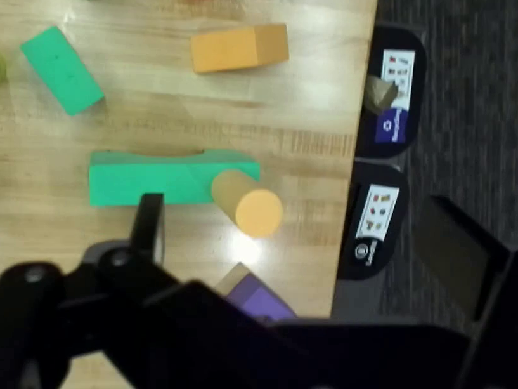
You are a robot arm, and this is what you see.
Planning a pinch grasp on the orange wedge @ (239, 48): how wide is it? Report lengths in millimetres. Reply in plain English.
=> The orange wedge @ (239, 48) measures 38 mm across.
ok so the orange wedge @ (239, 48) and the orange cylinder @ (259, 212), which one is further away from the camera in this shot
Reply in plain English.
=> In this photo, of the orange wedge @ (239, 48) and the orange cylinder @ (259, 212), the more distant one is the orange wedge.
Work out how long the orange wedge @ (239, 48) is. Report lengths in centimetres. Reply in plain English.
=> The overall length of the orange wedge @ (239, 48) works out to 9.8 cm.
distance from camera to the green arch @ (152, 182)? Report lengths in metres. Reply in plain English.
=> Seen from the camera, the green arch @ (152, 182) lies at a depth of 0.402 m.
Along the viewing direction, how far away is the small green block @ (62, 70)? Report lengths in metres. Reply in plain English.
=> The camera sees the small green block @ (62, 70) at a depth of 0.409 m.
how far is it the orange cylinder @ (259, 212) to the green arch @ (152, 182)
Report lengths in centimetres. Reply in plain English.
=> The estimated distance from the green arch @ (152, 182) to the orange cylinder @ (259, 212) is 10.4 cm.
